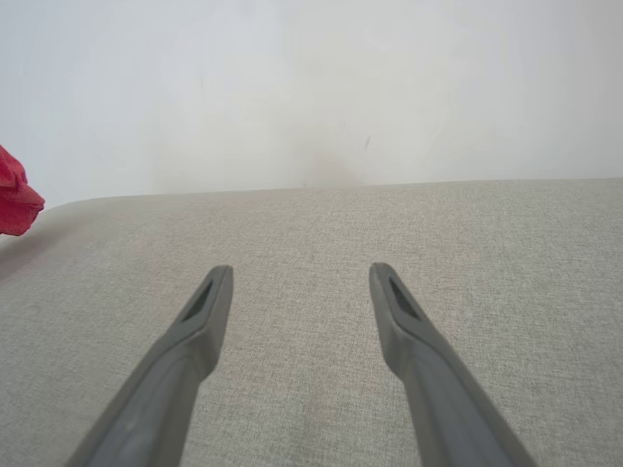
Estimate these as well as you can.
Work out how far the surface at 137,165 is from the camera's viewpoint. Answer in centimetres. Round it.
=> roughly 72 cm
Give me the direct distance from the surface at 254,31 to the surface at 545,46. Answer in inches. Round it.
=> roughly 15 in
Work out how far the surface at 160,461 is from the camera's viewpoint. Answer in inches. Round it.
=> roughly 2 in
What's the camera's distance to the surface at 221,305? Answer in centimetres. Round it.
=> roughly 10 cm
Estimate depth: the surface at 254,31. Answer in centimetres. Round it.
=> roughly 52 cm
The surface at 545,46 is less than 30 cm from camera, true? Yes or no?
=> no
